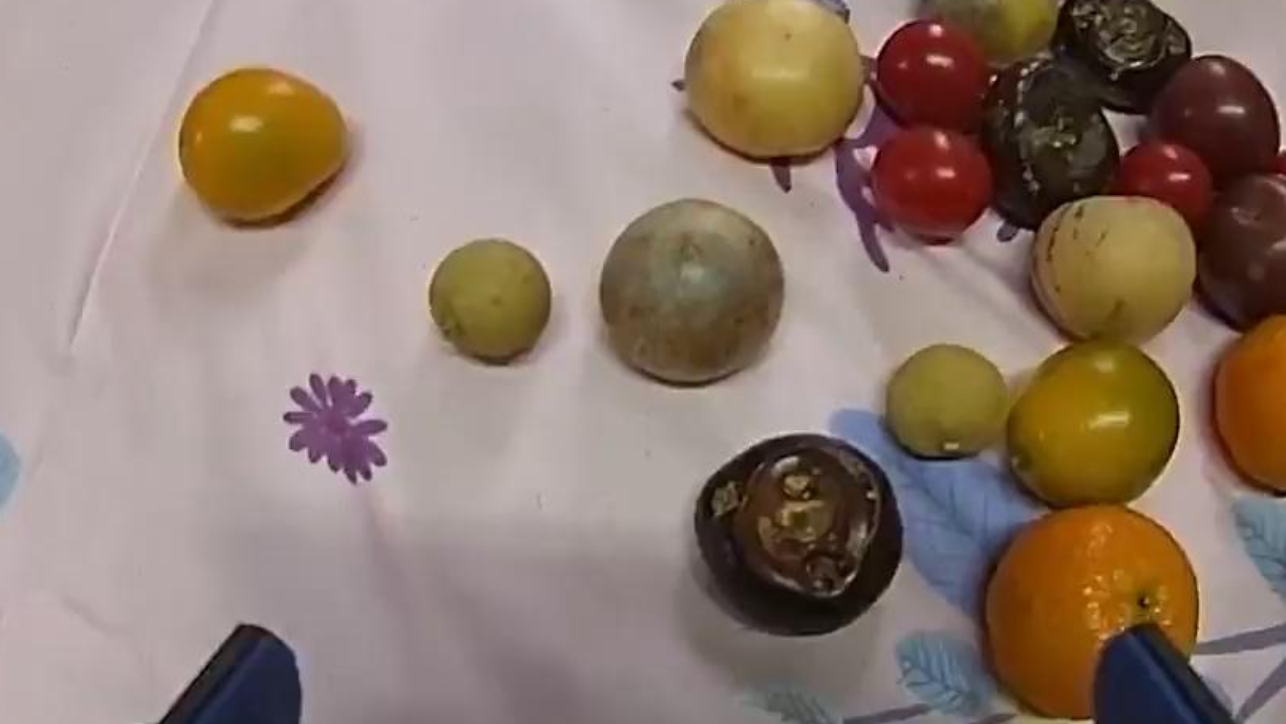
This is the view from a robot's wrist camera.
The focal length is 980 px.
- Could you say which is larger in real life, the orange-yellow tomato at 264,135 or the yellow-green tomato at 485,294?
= orange-yellow tomato
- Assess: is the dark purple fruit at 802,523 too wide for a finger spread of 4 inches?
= No
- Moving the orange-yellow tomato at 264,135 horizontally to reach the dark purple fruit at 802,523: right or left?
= right
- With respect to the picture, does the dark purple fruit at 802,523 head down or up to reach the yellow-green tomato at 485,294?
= up
